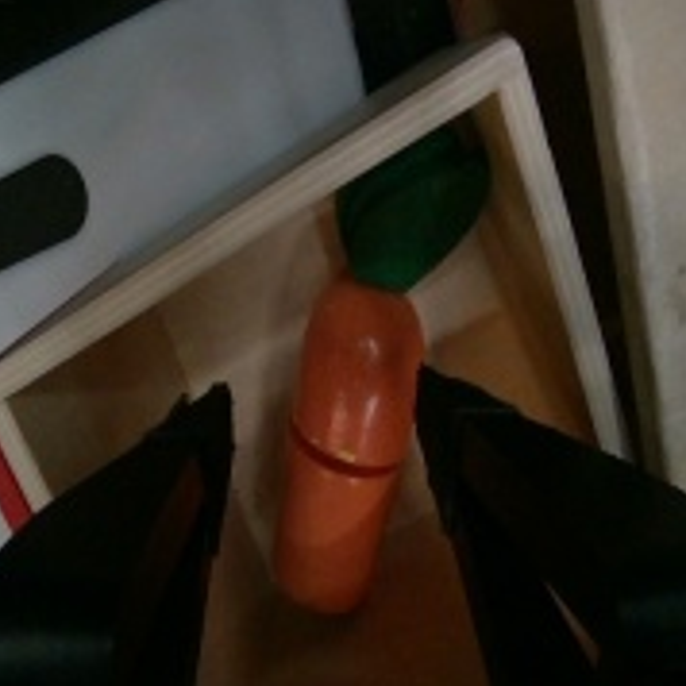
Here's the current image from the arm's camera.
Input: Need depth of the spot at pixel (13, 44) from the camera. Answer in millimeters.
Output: about 194 mm
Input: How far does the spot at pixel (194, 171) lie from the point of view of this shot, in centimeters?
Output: about 20.0 cm
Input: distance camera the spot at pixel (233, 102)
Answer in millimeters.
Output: about 197 mm
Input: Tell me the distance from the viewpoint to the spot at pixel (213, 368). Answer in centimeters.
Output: about 20.8 cm
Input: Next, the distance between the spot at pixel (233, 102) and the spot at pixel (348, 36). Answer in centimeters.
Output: about 4.1 cm
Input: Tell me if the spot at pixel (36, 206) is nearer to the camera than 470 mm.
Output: yes
